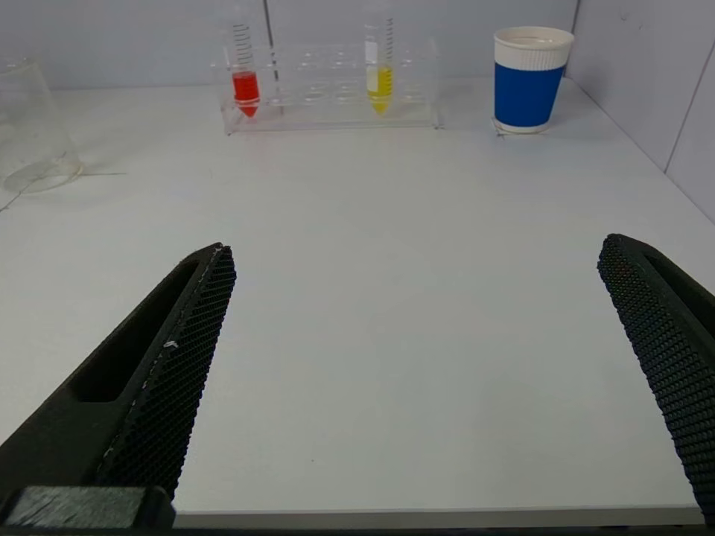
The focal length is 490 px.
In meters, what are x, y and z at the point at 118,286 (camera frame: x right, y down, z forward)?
(-0.165, 0.013, 0.343)

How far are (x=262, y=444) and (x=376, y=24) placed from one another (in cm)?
42.0

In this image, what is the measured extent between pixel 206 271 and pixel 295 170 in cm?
37.2

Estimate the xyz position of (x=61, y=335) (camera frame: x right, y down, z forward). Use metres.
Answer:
(-0.184, 0.042, 0.308)

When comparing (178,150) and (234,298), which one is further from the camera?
(178,150)

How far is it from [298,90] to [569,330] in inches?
18.11

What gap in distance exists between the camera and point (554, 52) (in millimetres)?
452

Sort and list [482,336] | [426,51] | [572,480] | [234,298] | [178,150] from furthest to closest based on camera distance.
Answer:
[426,51] → [178,150] → [234,298] → [482,336] → [572,480]

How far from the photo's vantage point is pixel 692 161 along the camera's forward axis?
1.273 ft

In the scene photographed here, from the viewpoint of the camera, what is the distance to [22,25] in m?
0.658

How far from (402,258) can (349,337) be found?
85mm

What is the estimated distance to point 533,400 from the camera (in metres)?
0.247

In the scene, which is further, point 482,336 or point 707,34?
point 707,34

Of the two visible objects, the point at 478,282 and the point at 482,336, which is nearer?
the point at 482,336

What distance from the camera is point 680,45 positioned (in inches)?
15.69

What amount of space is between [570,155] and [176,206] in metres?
0.370

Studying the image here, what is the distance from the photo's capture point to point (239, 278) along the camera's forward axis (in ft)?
1.126

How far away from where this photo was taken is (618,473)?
21.2 centimetres

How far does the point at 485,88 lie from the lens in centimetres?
62.3

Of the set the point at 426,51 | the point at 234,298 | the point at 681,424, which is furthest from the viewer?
the point at 426,51

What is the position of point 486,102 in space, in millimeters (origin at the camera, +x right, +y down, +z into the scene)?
(158, -201, 585)

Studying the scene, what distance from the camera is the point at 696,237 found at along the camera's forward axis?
13.83 inches

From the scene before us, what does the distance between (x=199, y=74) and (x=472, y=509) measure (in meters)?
0.667
